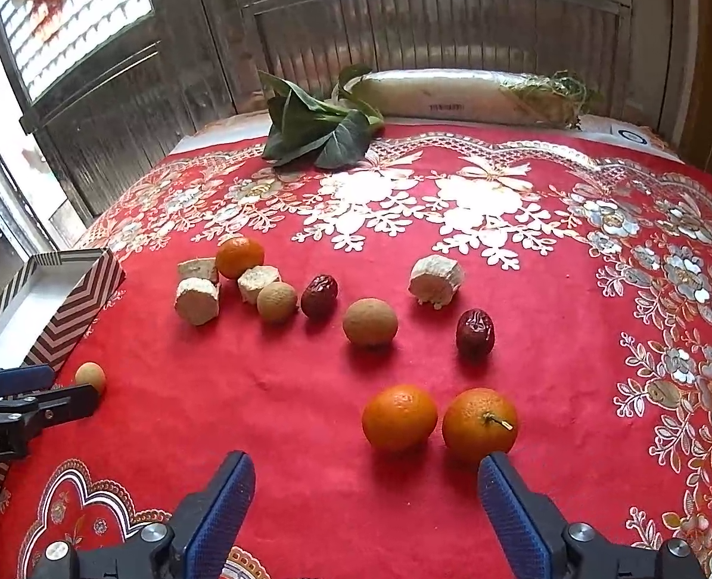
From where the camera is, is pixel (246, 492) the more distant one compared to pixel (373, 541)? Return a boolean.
False
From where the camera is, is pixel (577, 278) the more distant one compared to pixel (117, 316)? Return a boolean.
False
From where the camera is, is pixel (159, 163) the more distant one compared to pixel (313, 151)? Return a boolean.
True
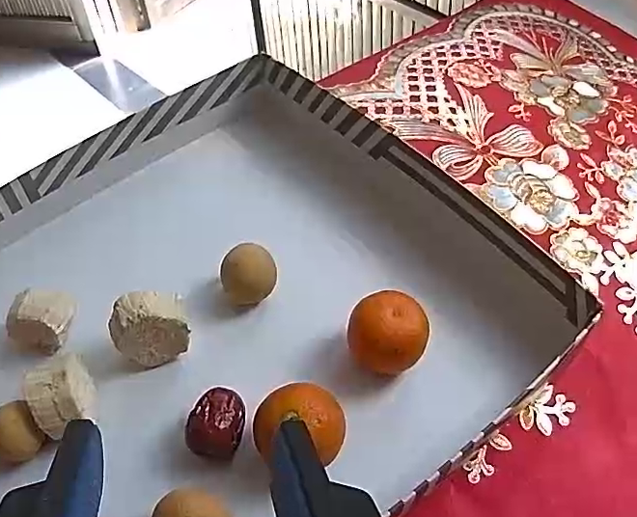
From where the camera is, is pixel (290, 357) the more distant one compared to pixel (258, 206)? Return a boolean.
False
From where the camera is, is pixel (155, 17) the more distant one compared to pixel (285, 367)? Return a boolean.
True
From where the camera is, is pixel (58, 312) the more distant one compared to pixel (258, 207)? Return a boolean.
False
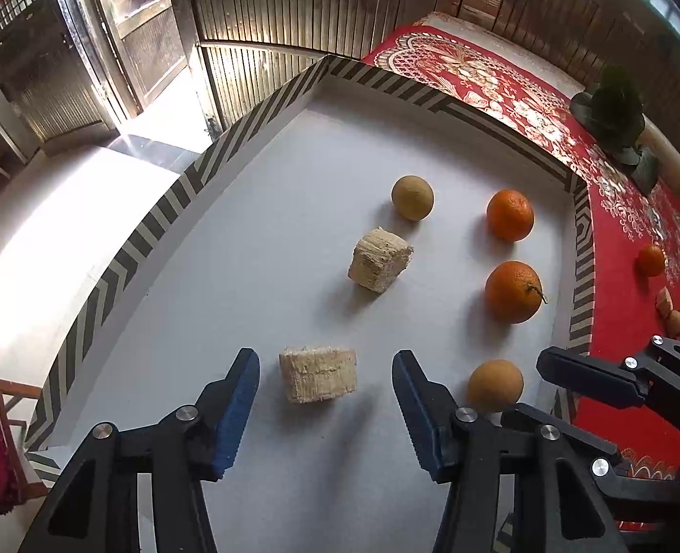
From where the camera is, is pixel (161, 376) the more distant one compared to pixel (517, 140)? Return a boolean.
False
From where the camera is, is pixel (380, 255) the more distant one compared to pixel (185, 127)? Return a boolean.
False
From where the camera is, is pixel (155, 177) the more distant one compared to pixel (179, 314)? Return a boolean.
True
